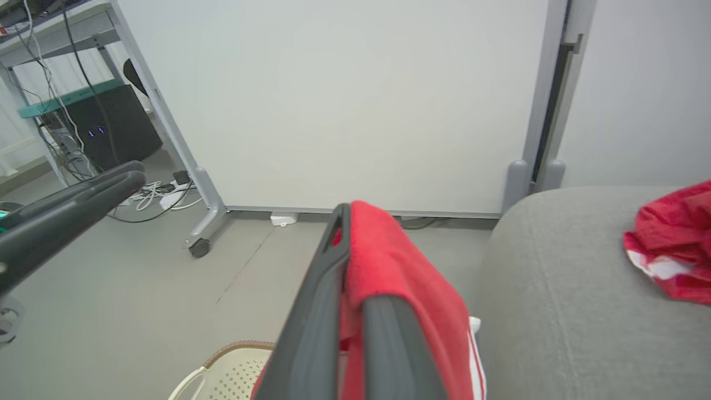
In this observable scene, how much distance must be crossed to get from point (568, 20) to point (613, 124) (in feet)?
0.76

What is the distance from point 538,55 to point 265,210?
869 millimetres

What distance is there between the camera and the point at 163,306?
75.2 centimetres

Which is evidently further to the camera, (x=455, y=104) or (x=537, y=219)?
(x=455, y=104)

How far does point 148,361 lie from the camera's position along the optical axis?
62.2 cm

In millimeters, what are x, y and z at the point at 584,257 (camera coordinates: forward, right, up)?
(268, 235, -60)

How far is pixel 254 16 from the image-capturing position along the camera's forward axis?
590mm

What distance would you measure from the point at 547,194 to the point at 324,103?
0.51m

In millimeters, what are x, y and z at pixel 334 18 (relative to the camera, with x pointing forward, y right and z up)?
(554, -38, 370)

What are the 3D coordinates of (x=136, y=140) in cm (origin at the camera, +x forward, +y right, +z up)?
(187.0, -152.2, 40.6)

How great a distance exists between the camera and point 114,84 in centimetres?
170.9

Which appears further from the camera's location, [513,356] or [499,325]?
[499,325]

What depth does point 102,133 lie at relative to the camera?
1.45 meters

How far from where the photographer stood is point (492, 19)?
489mm

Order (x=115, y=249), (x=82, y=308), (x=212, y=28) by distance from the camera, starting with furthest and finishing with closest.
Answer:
(x=115, y=249), (x=82, y=308), (x=212, y=28)

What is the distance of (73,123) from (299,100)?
1401mm

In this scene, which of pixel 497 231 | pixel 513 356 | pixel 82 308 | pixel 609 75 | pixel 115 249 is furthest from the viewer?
pixel 115 249

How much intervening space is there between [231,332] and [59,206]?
2.098ft

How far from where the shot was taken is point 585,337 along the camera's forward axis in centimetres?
21.3

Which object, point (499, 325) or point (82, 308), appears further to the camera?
point (82, 308)

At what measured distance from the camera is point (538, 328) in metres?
0.25

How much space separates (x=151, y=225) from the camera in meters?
1.12

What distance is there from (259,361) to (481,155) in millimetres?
638
